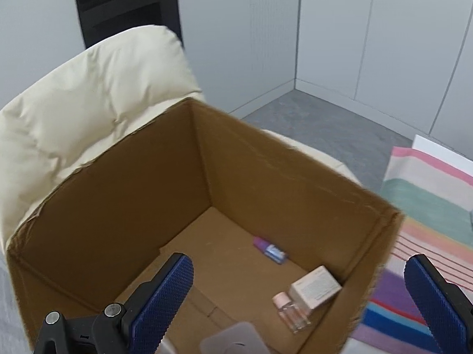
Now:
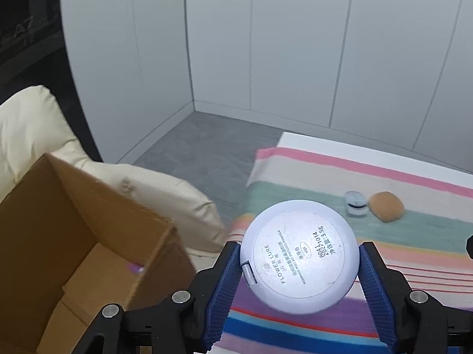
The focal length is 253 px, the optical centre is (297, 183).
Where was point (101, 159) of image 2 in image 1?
hidden
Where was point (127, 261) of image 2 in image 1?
[249, 234]
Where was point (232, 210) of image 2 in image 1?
hidden
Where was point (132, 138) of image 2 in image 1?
[231, 103]
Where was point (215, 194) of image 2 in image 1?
hidden
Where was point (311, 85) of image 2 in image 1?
[421, 89]
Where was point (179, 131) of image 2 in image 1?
[279, 106]
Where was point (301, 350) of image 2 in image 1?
[427, 350]
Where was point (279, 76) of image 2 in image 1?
[390, 73]
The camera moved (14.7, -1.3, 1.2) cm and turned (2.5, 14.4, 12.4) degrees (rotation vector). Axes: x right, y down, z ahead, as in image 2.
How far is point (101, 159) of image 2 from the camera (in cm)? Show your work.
In image 1: hidden, so can't triangulate
Estimated depth ≈ 91.8 cm
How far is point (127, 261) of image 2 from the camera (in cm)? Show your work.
In image 1: (249, 234)
Lens distortion: too large to triangulate
Estimated depth ≈ 36.0 cm
